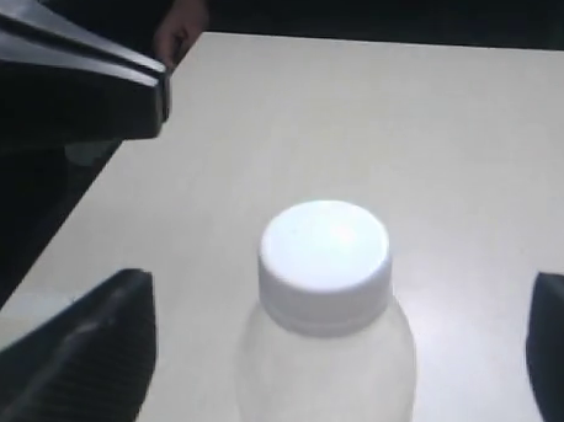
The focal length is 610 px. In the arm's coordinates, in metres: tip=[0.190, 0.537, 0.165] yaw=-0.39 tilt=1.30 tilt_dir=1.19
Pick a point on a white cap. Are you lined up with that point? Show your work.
White cap: at (325, 251)
Going straight down, the gripper lands: below the image
Error right in the image ≈ -0.006 m
Error up in the image ≈ 0.043 m
Image right, in the arm's axes = (cos(yaw), sin(yaw)) = (cos(-0.39), sin(-0.39)) = (0.925, -0.380)
Image up, in the arm's axes = (-sin(yaw), cos(yaw)) = (0.380, 0.925)
Move = error right · image right + error up · image up = -0.006 · (0.925, -0.380) + 0.043 · (0.380, 0.925) = (0.011, 0.042) m
Target = tip + move = (0.190, 0.537) + (0.011, 0.042) = (0.201, 0.579) m
Length of the move = √(0.011² + 0.042²) = 0.043 m
Lined up (within 0.02 m)? 0.043 ≥ 0.02, so no
